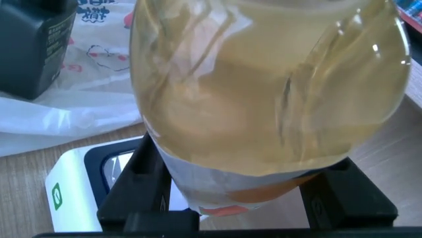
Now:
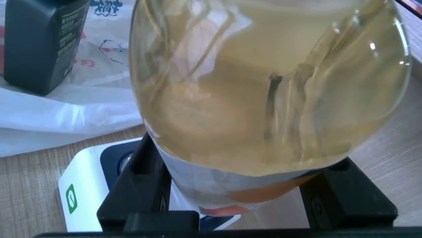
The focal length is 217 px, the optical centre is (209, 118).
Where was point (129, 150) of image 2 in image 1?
[112, 151]
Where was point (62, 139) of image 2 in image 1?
[49, 141]
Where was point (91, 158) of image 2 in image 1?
[76, 159]
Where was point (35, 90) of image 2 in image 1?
[23, 94]
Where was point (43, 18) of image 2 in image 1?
[30, 30]
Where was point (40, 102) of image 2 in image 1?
[27, 107]
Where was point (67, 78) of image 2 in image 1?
[54, 83]
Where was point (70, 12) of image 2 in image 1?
[57, 24]
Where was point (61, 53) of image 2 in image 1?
[48, 61]
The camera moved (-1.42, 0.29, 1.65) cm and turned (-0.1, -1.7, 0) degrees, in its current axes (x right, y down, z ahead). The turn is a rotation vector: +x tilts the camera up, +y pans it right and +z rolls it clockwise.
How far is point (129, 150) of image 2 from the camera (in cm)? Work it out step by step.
Match in image 1: (112, 151)
Lens distortion: small
Corrected for the turn = (112, 151) rotated by (0.1, 1.7, 0) degrees = (120, 150)
Parallax in x = 120 - 129 = -9 px, too small to triangulate
Estimated depth: about 14.5 cm
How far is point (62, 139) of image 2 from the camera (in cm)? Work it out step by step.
Match in image 1: (49, 141)
Lens distortion: small
Corrected for the turn = (49, 141) rotated by (0.1, 1.7, 0) degrees = (59, 140)
Parallax in x = 59 - 62 = -3 px, too small to triangulate
Estimated depth: about 17.8 cm
